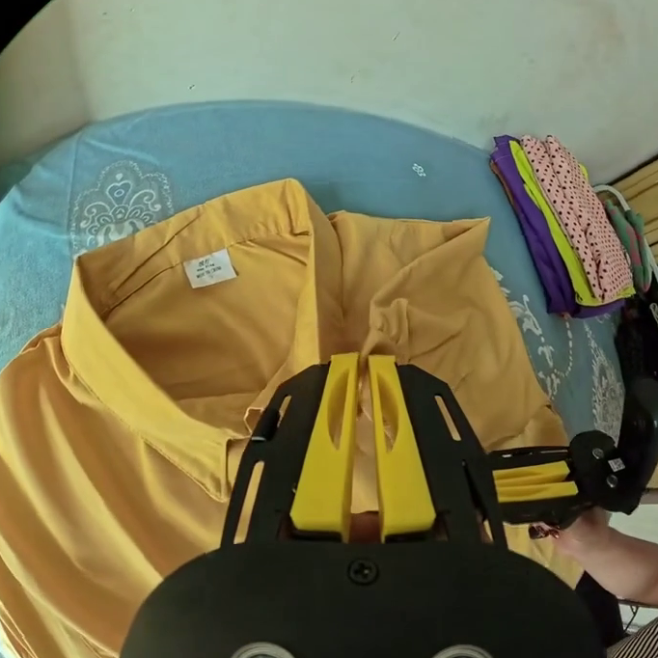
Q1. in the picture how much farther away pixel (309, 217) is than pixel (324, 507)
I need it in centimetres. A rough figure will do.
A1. That's about 15 centimeters.

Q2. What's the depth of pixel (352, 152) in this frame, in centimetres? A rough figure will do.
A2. The camera is 33 centimeters from pixel (352, 152).

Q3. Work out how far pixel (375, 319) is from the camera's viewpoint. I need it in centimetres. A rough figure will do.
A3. Looks like 23 centimeters.

